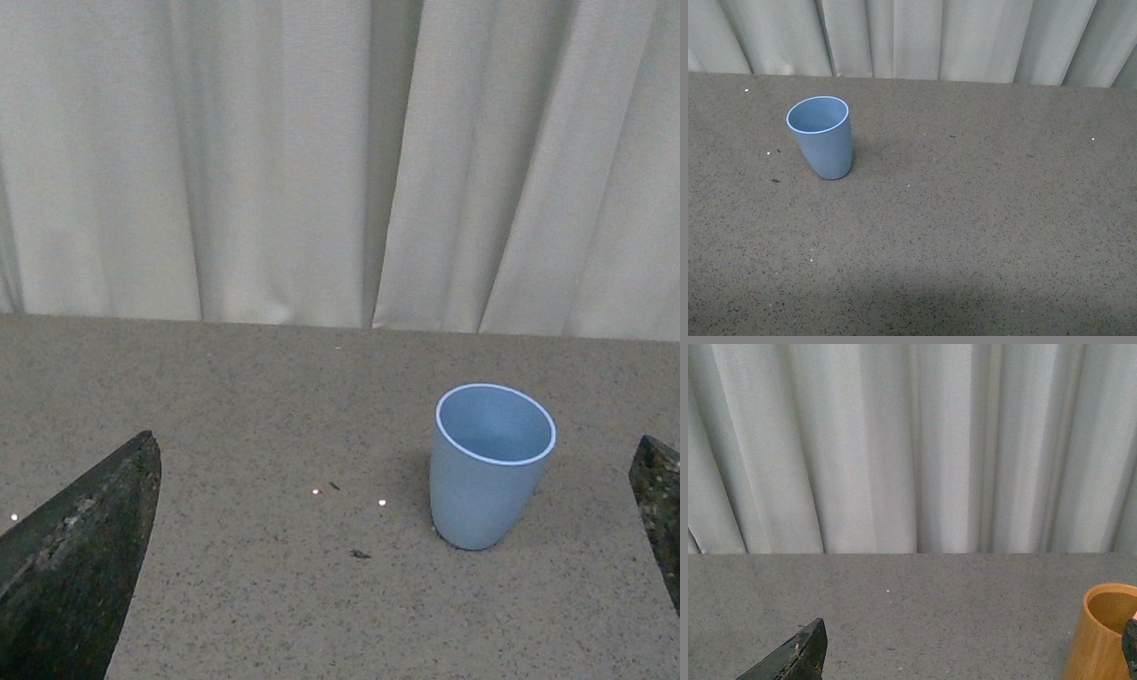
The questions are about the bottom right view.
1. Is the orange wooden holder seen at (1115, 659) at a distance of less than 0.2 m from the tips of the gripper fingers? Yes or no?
no
